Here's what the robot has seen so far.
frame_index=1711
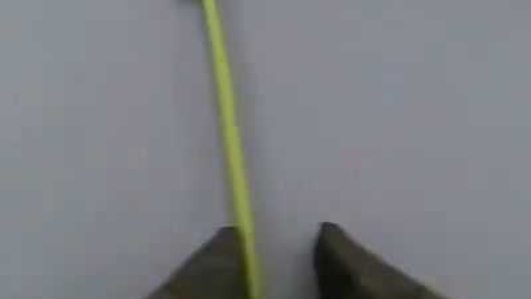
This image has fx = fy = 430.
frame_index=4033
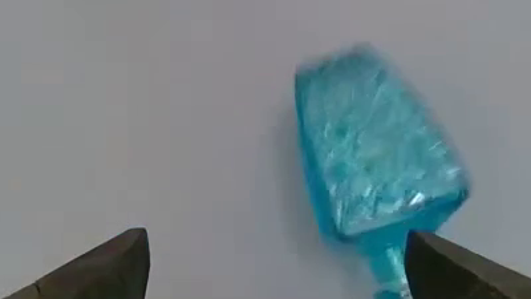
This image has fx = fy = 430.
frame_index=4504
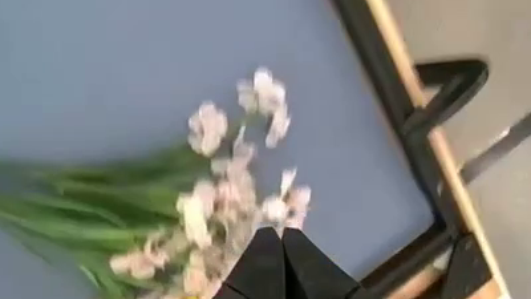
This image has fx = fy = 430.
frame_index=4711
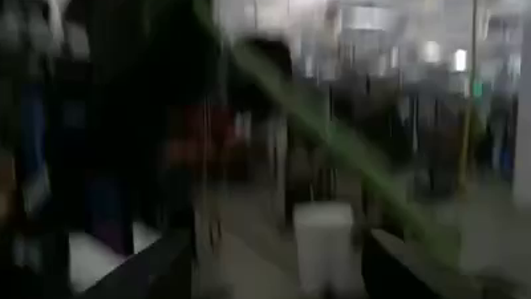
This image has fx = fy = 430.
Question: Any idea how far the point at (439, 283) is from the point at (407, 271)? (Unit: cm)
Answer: 0.7 cm

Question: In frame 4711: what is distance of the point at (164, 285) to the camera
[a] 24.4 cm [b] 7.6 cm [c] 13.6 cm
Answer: [b]

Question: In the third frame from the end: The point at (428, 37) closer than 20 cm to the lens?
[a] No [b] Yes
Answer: [a]

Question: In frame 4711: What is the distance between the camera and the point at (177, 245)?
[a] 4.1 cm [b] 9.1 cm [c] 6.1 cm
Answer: [b]

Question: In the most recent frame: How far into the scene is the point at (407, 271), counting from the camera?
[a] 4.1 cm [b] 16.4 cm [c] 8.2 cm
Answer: [c]

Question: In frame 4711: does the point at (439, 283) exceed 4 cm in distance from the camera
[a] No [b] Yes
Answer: [b]

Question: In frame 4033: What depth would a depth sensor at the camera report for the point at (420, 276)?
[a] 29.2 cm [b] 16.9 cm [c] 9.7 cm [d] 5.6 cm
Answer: [c]

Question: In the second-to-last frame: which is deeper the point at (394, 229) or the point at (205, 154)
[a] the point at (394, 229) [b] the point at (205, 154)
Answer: [a]

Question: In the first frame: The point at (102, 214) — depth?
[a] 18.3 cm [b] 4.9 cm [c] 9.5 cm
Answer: [c]

